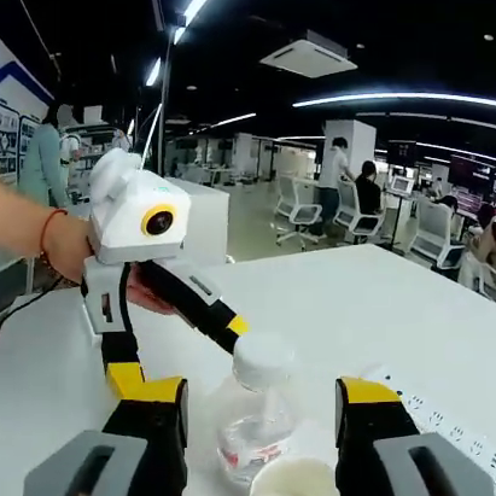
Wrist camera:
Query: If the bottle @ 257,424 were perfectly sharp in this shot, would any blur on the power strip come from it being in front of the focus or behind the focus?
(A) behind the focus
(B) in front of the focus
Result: A
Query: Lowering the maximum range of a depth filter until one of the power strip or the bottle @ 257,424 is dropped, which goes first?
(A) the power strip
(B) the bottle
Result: A
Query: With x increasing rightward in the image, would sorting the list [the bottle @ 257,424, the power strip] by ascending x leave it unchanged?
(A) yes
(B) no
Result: A
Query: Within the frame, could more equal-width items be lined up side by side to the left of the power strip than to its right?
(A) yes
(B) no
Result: A
